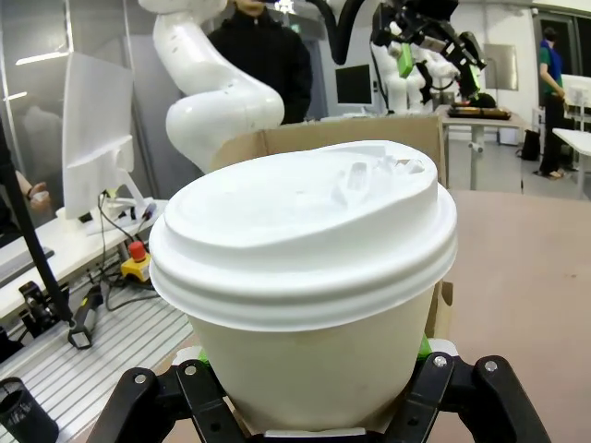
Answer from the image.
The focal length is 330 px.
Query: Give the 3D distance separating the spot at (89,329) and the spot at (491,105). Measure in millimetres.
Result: 2191 mm
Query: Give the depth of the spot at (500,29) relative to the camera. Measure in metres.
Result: 4.244 m
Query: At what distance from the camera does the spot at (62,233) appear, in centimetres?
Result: 90.3 cm
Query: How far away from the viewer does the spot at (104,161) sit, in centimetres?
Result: 77.4 cm
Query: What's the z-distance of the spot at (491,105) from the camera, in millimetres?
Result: 1708 mm
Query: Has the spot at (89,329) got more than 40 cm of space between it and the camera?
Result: Yes
